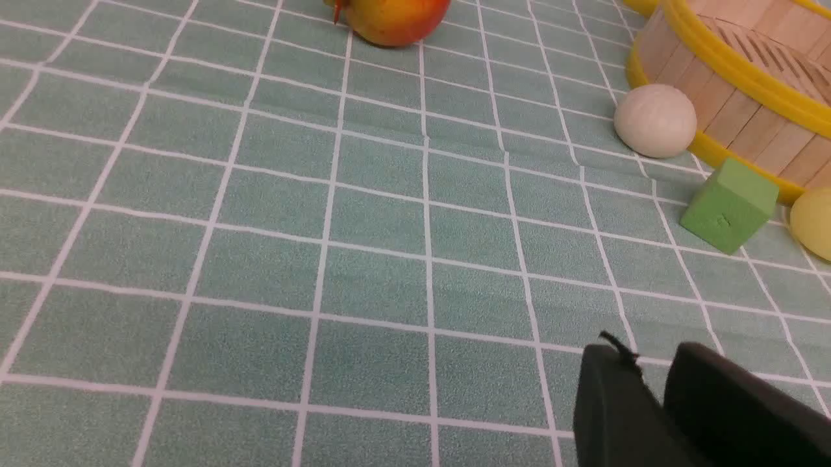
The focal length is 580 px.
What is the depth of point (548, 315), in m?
0.267
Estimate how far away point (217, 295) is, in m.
0.225
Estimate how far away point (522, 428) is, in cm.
22.4
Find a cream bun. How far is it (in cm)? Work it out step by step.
Position in the image: (655, 120)
Edges: (655, 83), (655, 157)
Apparent span = 157 - 83 = 74 px
True span: about 4.8 cm
Distance = focal length * true span / apparent span = 580 * 4.8 / 74 = 37.6 cm
